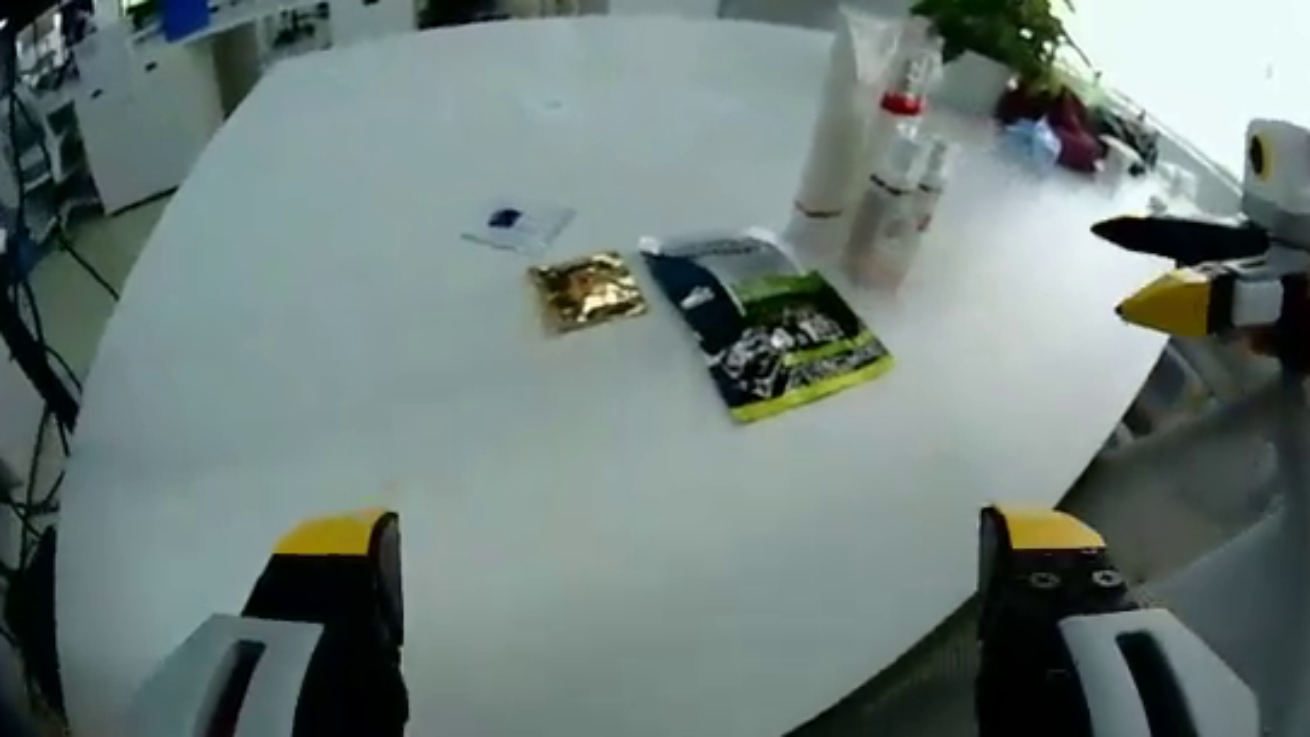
Query: What's the minimum gripper opening that fits around the gold sachet at (590, 288)? A rough figure will do.
Result: 0.06 m
Query: Let me know the depth of the gold sachet at (590, 288). A rough figure will do.
Result: 0.33 m
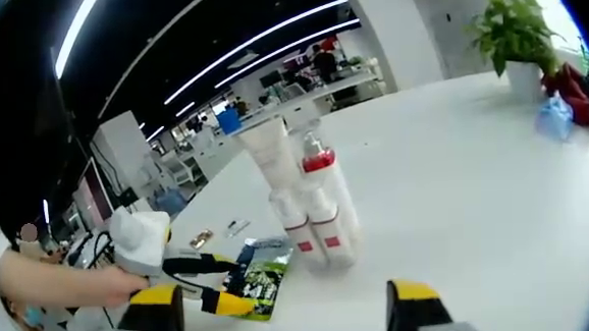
Query: What's the minimum gripper opening that fits around the bottle at (292, 217)? A rough figure will do.
Result: 0.03 m
Query: Let me know the depth of the bottle at (292, 217). A rough figure will do.
Result: 0.22 m
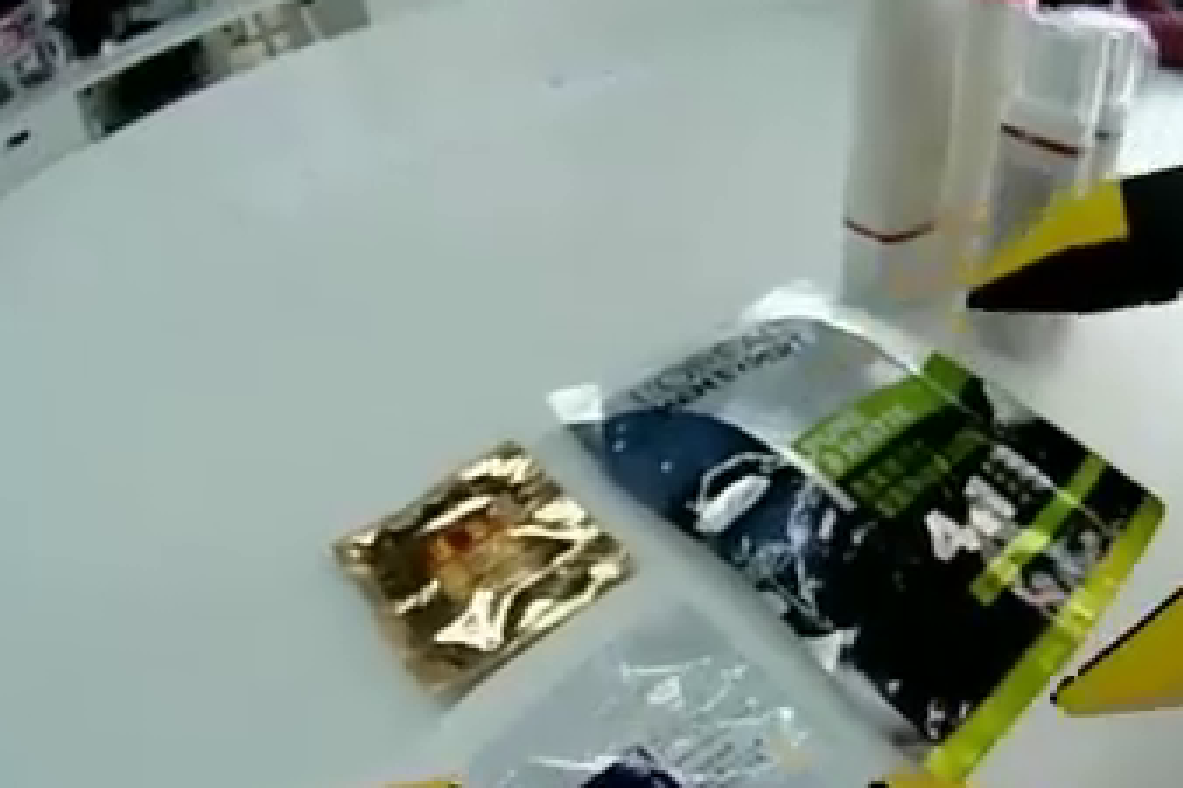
Query: What's the minimum gripper opening that fits around the gold foil sachet at (484, 565)? A rough figure will do.
Result: 0.06 m
Query: Let me know the depth of the gold foil sachet at (484, 565). A rough figure will do.
Result: 0.19 m
